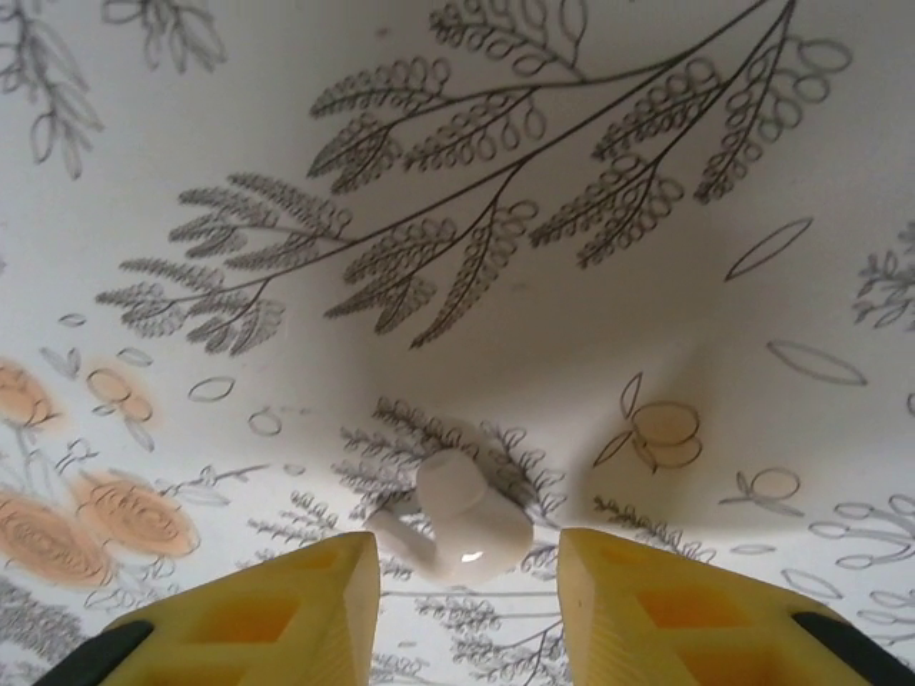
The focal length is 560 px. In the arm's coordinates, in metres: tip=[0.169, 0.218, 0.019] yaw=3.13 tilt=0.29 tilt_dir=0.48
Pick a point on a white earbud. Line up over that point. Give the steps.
White earbud: pixel (465, 522)
Where the gripper would land: (468, 555)
Error right in the picture: about -0.001 m
Error up in the picture: about 0.007 m
Picture right, in the arm's axes = (cos(yaw), sin(yaw)) = (cos(3.13), sin(3.13)) = (-1.000, 0.012)
Picture up, in the arm's axes = (-sin(yaw), cos(yaw)) = (-0.012, -1.000)
Move = error right * picture right + error up * picture up = -0.001 * (-1.000, 0.012) + 0.007 * (-0.012, -1.000) = (0.001, -0.007) m
Goal = tip + move = (0.169, 0.218) + (0.001, -0.007) = (0.170, 0.211) m
Distance to move = sqrt(0.001^2 + (-0.007)^2) = 0.007 m
Lined up before moving (within 0.02 m)? 0.007 < 0.02, so yes
